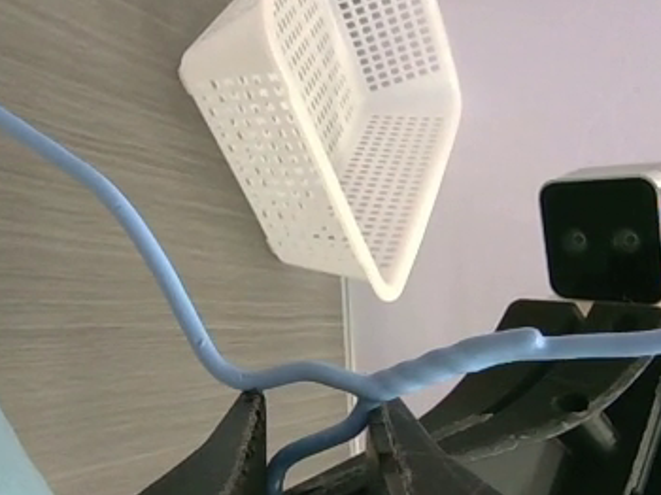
Find the distance between the spot at column 507, row 167 and the camera. (Unit: mm) Reply in plain English.

Roughly 800 millimetres.

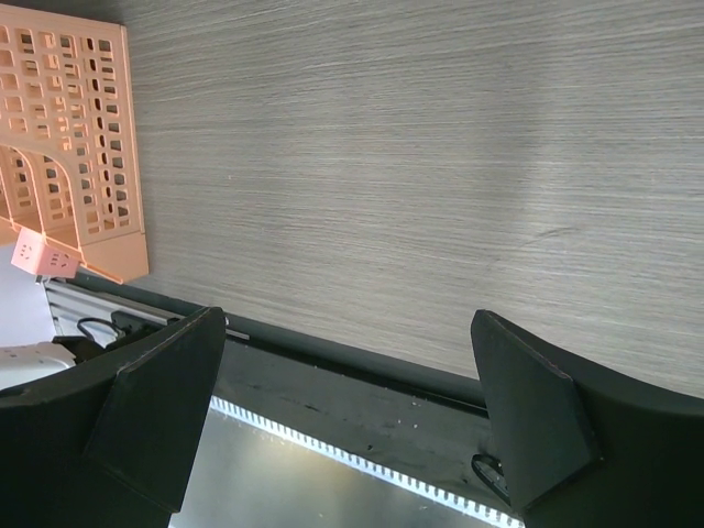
Find the distance between the spot at column 329, row 259 and the camera. (Unit: mm) Reply in plain English.

Roughly 449 millimetres.

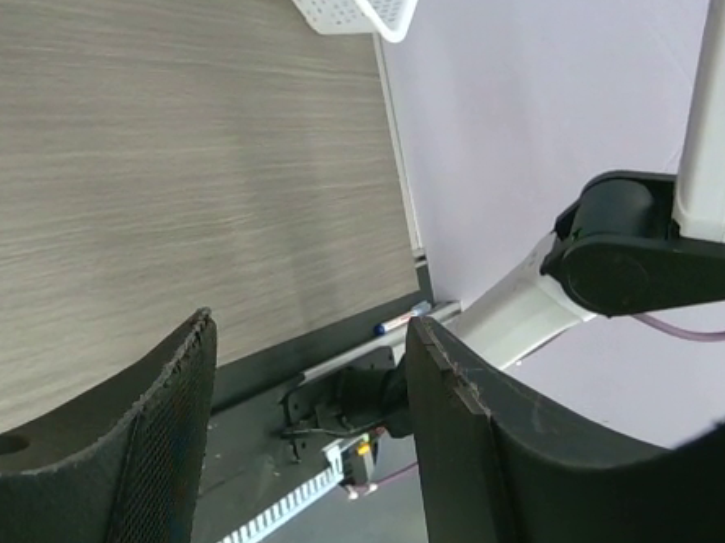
Find the distance between the spot at column 709, row 22 and the camera. (Unit: mm) Reply in plain English.

Roughly 335 millimetres.

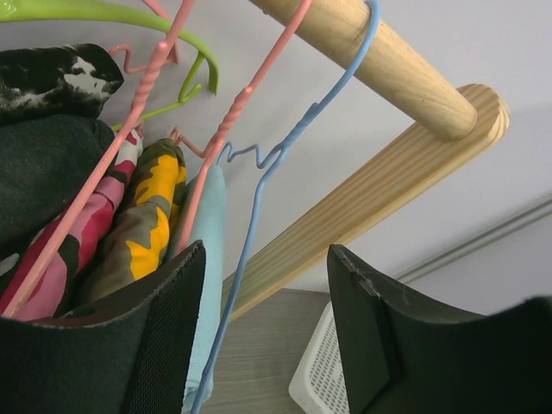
Find the distance between the spot at column 492, row 40 and the camera. (Unit: mm) Reply in plain English.

Roughly 371 millimetres.

